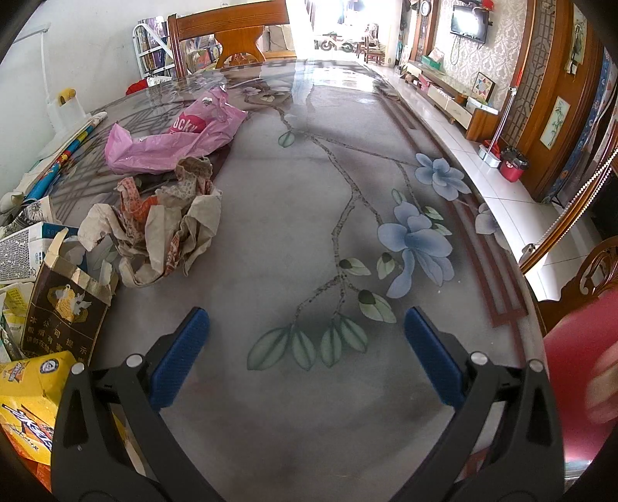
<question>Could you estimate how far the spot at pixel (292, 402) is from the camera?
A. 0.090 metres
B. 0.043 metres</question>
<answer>A</answer>
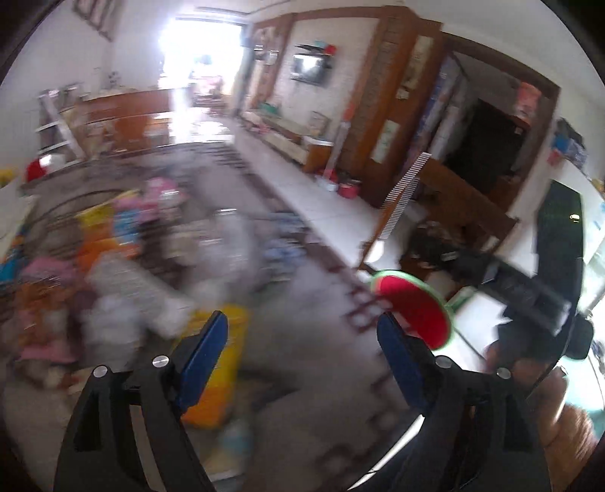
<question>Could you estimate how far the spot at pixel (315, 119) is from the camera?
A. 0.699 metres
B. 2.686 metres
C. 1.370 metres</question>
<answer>B</answer>
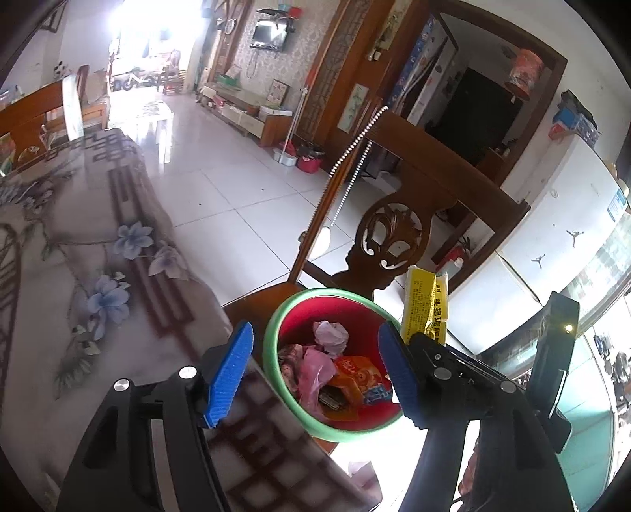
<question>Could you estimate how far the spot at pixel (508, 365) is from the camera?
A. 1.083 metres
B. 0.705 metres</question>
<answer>A</answer>
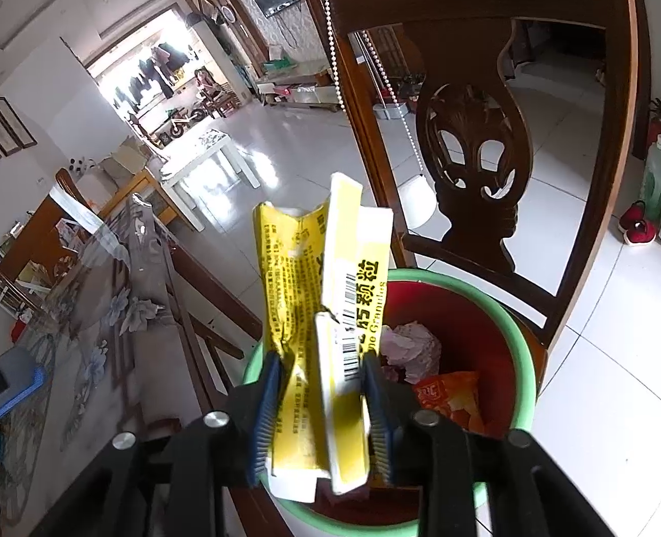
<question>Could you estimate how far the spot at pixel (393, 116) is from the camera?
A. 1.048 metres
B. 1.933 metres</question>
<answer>B</answer>
